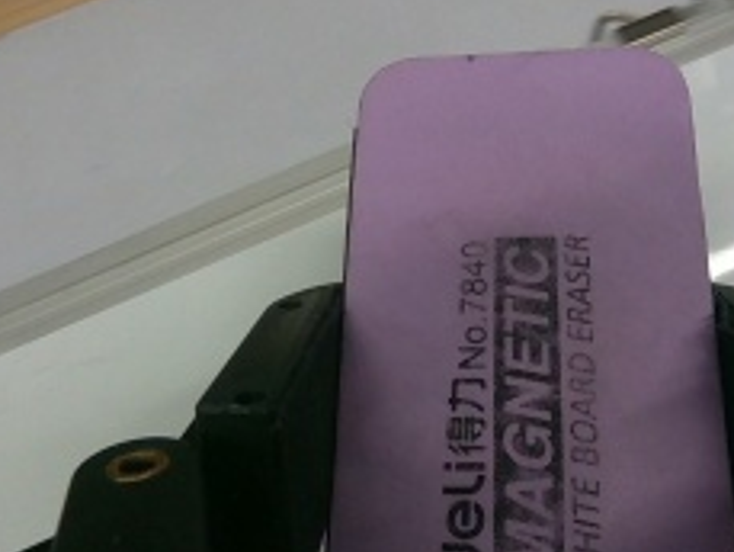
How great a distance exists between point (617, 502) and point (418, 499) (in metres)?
0.022

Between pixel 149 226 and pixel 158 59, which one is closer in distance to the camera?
pixel 149 226

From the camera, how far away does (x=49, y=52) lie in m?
0.250

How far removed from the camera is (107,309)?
0.597 ft

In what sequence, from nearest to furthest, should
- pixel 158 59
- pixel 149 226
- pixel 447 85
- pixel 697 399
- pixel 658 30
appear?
pixel 697 399
pixel 447 85
pixel 658 30
pixel 149 226
pixel 158 59

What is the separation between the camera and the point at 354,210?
91 mm

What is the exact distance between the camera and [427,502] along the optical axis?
0.247 feet

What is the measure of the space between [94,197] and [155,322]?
0.057m

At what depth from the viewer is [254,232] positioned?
18.2 centimetres

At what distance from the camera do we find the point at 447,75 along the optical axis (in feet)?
0.312

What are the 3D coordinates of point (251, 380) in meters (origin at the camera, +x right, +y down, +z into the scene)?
(-0.011, 0.011, 0.072)

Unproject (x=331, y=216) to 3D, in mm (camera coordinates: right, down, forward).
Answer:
(-8, -15, 179)

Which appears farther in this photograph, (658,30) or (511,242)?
(658,30)

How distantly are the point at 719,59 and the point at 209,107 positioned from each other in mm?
147

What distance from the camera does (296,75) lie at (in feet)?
0.716

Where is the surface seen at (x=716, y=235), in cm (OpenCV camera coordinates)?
(8.1, -0.9, 15.3)

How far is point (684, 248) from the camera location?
8.0cm

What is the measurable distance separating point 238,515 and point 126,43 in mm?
210

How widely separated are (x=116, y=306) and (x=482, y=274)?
12.4 centimetres

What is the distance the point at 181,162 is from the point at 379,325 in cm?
14.5

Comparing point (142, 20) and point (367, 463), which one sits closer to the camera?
point (367, 463)

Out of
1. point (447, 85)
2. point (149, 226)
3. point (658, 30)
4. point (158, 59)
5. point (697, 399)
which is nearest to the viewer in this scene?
point (697, 399)

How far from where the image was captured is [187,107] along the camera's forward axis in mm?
223
